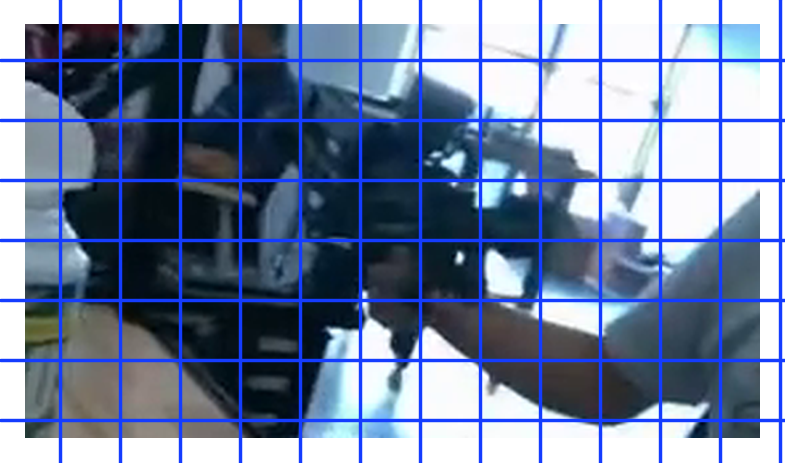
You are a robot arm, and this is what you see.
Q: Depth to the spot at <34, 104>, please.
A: 292 millimeters
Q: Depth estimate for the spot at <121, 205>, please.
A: 728 millimeters
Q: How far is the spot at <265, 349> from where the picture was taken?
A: 819 millimeters
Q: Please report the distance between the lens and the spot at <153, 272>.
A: 748 millimeters
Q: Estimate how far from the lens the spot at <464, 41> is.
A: 4063 millimeters
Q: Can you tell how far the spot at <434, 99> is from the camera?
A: 771 millimeters
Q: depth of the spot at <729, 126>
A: 4425 millimeters
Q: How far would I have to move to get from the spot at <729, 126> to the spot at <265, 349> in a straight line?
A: 4020 millimeters
